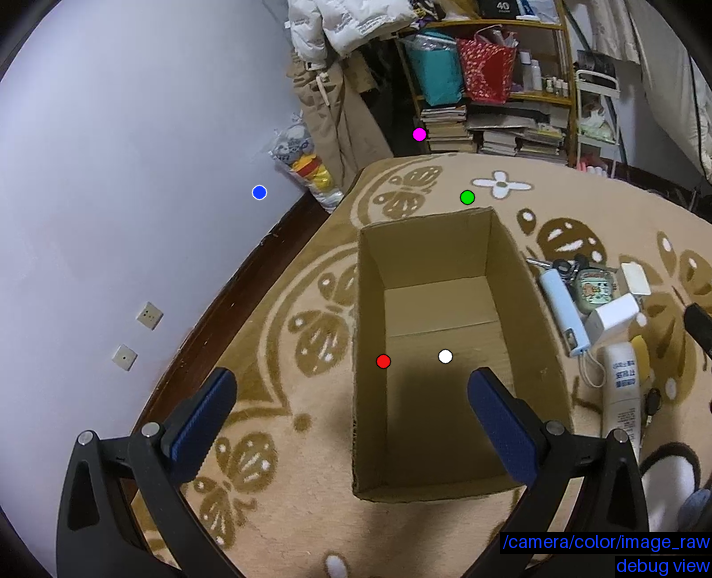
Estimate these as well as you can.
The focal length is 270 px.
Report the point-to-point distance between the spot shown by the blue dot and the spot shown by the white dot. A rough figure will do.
About 111 centimeters.

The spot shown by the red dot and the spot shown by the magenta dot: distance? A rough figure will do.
About 111 centimeters.

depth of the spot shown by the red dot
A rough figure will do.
About 28 centimeters.

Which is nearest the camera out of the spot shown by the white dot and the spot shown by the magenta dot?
The spot shown by the white dot.

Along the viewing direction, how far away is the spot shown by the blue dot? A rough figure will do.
About 112 centimeters.

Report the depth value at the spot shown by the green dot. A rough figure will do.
About 41 centimeters.

